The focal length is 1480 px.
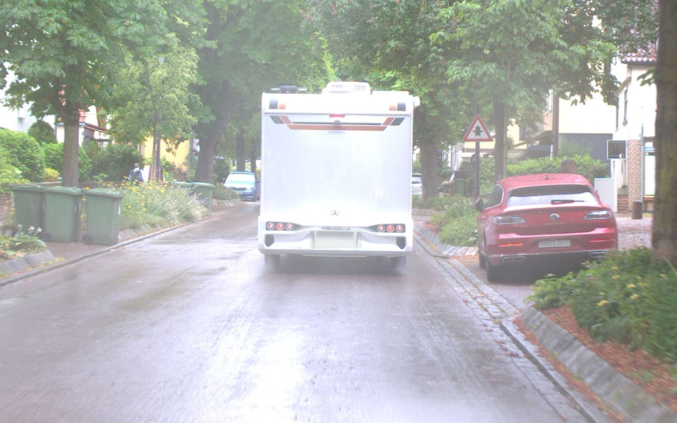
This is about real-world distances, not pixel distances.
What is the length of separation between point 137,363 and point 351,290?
956 cm

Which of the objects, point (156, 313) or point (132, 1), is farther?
point (132, 1)

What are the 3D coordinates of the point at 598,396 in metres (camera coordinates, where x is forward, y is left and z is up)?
(10.19, -1.80, -1.26)

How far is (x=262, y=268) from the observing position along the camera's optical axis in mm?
22365

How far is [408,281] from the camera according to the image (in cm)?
2061

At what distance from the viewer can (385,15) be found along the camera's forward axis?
31186 millimetres

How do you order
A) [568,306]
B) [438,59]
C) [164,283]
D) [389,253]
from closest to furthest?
1. [568,306]
2. [164,283]
3. [389,253]
4. [438,59]

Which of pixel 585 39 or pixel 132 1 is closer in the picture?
pixel 132 1

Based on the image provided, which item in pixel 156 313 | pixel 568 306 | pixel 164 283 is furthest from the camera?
pixel 164 283

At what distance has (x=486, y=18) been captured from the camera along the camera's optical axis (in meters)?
28.7

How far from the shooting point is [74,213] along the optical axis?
2827 centimetres

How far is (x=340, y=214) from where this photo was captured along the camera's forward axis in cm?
2094

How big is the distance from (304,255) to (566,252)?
3749 millimetres

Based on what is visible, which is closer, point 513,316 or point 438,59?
point 513,316

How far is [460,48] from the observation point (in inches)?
1243

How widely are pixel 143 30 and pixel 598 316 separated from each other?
1793cm

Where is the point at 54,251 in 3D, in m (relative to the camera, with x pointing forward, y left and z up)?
(23.16, 4.45, -0.62)

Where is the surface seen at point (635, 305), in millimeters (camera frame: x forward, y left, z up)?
(11037, -2218, -699)

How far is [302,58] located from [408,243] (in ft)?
120

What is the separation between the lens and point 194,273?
2134 cm

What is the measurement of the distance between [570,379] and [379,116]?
33.8 feet

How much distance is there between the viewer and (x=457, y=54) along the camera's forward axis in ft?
105

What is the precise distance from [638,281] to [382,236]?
915 centimetres
